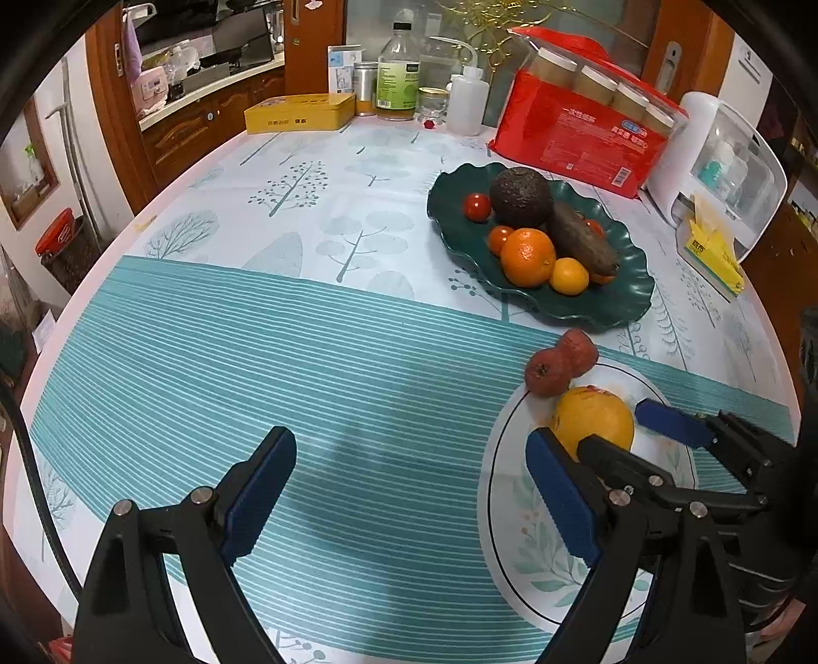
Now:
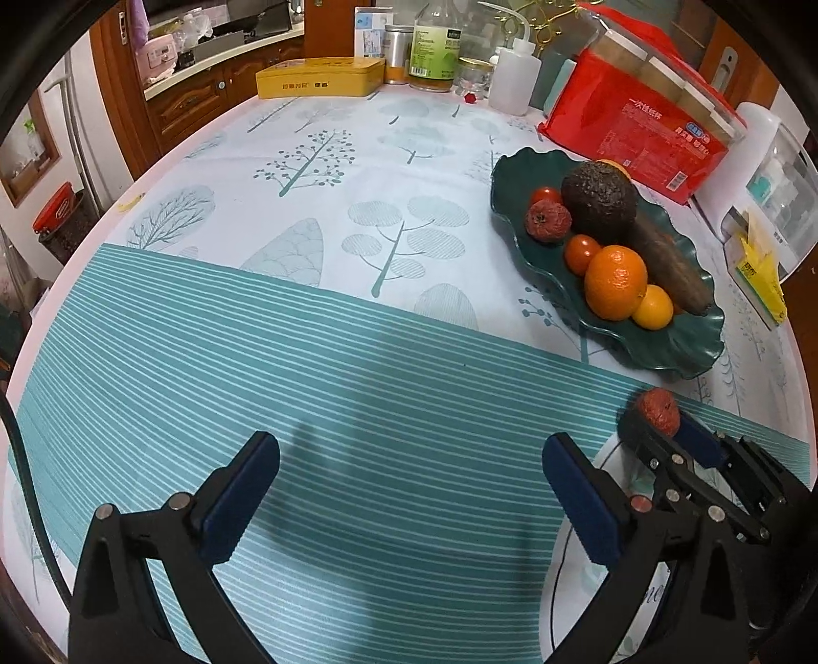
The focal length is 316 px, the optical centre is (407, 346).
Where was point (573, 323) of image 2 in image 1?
[495, 293]
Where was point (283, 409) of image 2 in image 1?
[274, 357]
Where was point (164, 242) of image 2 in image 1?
[178, 253]
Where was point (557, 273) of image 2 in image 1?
[477, 255]
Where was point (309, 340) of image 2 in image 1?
[291, 312]
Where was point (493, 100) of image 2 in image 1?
[450, 124]
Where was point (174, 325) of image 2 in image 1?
[191, 309]
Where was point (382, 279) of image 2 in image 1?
[344, 270]
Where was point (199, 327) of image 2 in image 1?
[211, 308]
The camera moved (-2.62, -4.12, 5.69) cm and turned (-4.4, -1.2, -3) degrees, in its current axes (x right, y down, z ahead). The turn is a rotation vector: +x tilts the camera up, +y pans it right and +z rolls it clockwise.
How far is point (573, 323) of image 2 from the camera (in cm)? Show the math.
In image 1: (495, 293)
Lens distortion: too large to triangulate
Depth by eye ≈ 17.6 cm
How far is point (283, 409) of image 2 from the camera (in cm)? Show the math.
In image 1: (274, 357)
Lens distortion: too large to triangulate
Depth by eye ≈ 13.6 cm
